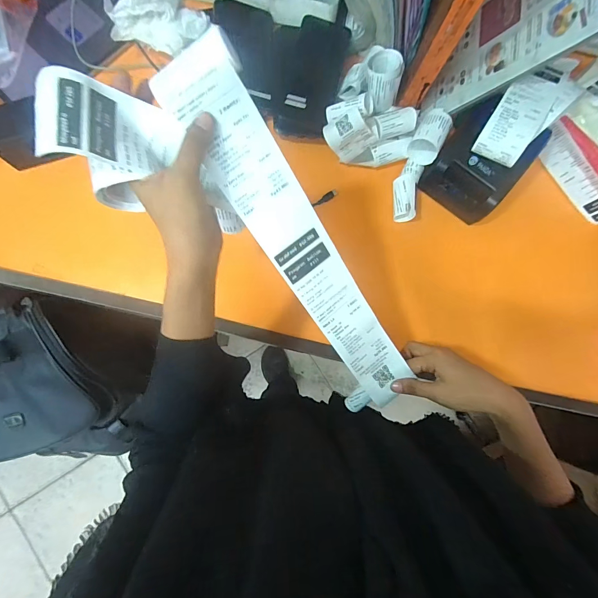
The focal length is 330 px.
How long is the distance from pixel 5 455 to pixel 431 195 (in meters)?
0.800

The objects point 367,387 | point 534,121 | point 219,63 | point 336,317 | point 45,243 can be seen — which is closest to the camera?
point 219,63

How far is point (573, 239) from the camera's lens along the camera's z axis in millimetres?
547

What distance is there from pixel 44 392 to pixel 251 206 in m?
0.485

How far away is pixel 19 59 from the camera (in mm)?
489

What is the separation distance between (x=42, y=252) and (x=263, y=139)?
1.396ft

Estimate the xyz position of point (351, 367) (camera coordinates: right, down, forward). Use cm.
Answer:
(5.7, 7.4, 35.8)

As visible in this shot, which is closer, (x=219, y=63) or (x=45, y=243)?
(x=219, y=63)

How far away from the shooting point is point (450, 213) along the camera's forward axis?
525mm

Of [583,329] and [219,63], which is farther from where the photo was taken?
[583,329]

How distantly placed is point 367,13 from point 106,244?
0.512 metres

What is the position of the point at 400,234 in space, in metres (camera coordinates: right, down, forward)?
(0.156, -0.098, 0.521)

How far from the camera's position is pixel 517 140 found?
428 millimetres

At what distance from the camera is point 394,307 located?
19.45 inches

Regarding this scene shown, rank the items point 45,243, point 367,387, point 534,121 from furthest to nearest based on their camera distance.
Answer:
point 45,243
point 534,121
point 367,387

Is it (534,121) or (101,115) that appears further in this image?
(534,121)

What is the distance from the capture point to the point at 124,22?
1.576 feet

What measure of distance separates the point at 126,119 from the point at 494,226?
518 millimetres

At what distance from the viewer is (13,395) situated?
0.502 m

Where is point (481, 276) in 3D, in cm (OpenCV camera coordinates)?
(28.5, -3.4, 52.6)

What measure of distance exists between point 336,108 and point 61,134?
1.209ft

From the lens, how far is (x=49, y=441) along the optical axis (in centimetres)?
54.4

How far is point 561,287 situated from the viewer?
524 mm
